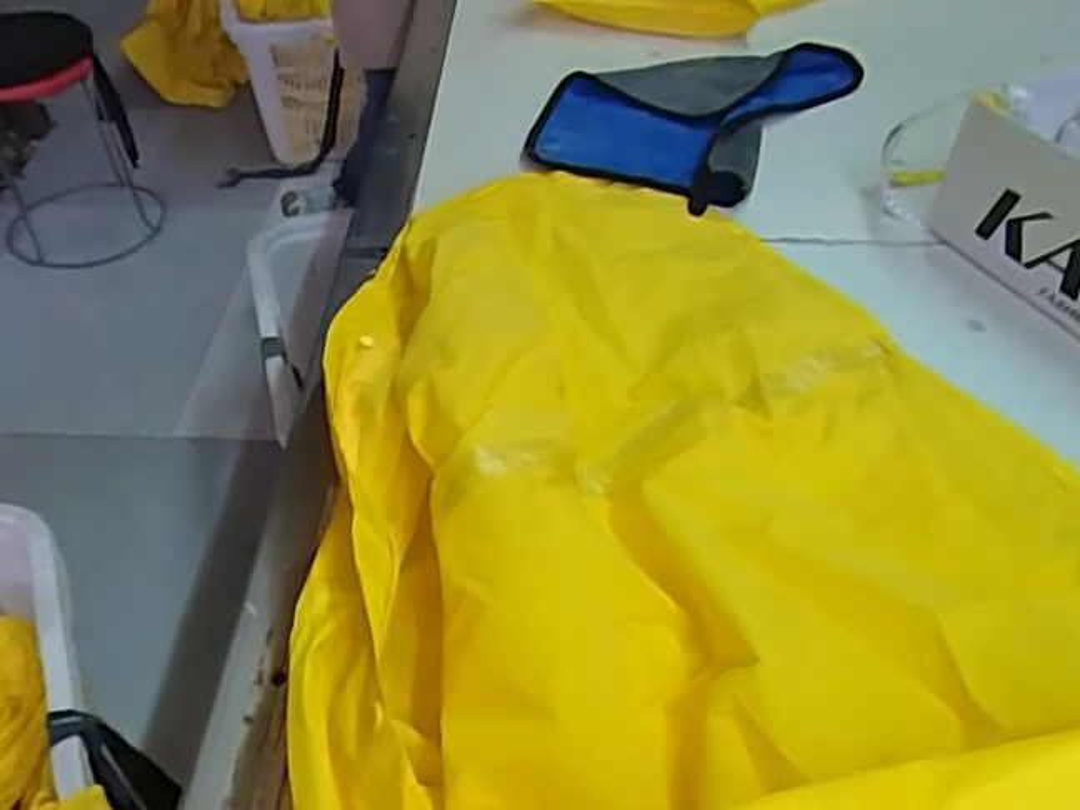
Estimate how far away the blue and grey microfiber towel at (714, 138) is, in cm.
102.4
